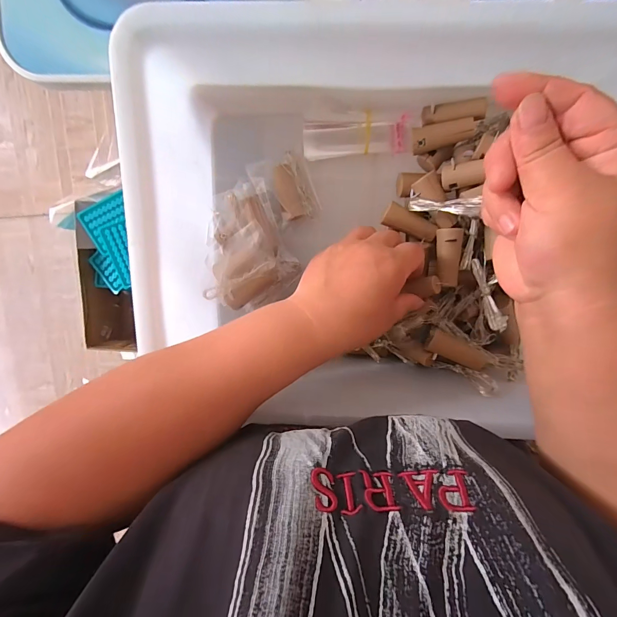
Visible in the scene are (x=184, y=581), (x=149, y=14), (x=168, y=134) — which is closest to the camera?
(x=184, y=581)

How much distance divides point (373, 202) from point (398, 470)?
0.242 meters

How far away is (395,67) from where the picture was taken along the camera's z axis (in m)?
0.281

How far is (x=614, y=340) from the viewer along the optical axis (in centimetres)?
17.3

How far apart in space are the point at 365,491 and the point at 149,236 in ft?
0.708

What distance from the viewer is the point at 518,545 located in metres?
0.153

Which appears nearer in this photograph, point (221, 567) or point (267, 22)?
point (221, 567)

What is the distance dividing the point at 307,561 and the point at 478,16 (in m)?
0.374

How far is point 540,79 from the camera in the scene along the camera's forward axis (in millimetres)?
164

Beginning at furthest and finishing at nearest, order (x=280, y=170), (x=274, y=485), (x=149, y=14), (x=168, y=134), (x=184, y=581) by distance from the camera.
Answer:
(x=280, y=170) > (x=168, y=134) > (x=149, y=14) > (x=274, y=485) > (x=184, y=581)

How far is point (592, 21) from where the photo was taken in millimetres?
230

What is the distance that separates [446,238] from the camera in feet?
0.930

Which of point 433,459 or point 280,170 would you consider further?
point 280,170

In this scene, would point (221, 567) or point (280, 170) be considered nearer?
point (221, 567)

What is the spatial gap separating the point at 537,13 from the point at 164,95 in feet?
0.911

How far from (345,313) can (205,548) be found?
0.147 meters

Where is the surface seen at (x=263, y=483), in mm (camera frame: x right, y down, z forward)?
(-23, 91, 173)

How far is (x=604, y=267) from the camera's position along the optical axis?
163 millimetres

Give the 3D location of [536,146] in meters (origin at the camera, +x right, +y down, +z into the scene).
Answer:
(0.116, -0.083, 0.171)

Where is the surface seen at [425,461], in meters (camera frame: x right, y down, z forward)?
(0.066, 0.086, 0.187)

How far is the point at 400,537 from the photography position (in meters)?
0.159

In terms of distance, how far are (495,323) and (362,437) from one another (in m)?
0.158

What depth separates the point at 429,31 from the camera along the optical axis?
265 mm
